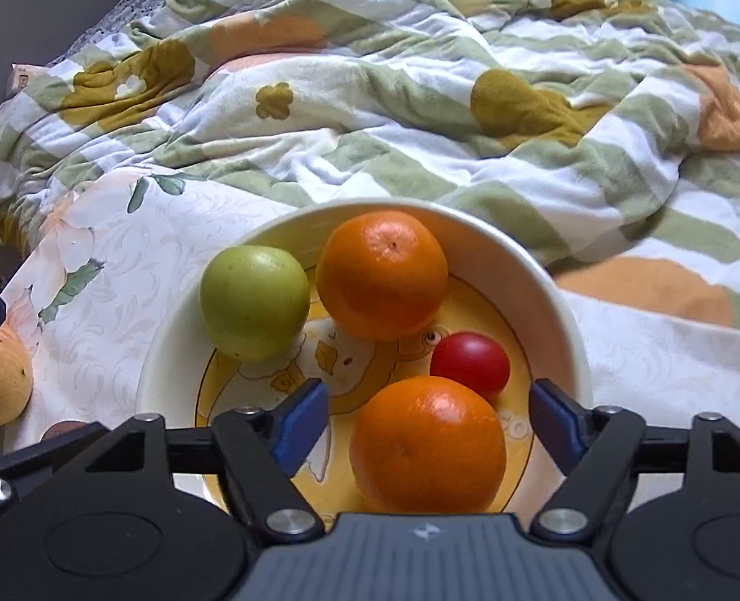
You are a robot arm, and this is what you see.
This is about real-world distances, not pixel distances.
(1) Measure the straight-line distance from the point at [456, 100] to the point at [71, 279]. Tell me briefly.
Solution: It comes to 0.486 m.
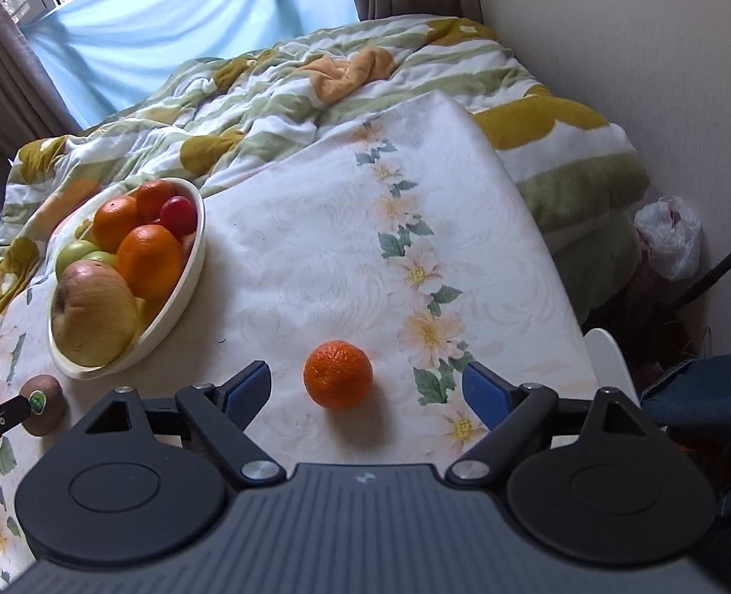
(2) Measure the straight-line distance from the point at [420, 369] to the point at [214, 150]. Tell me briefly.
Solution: It comes to 0.624 m.
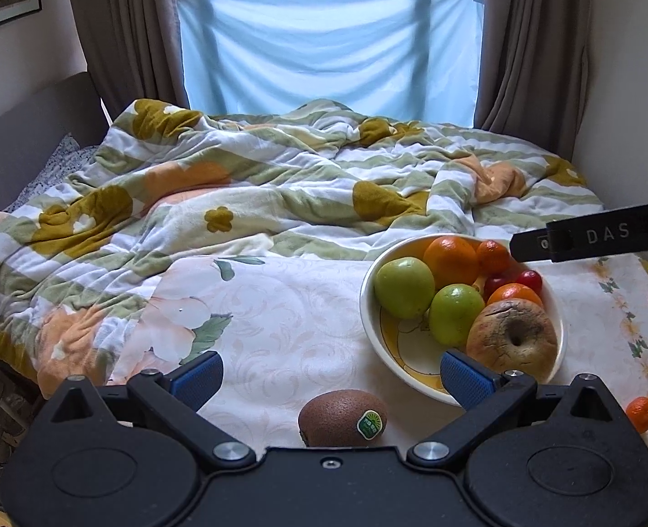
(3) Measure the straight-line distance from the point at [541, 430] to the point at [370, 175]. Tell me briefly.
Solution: It comes to 0.872 m.
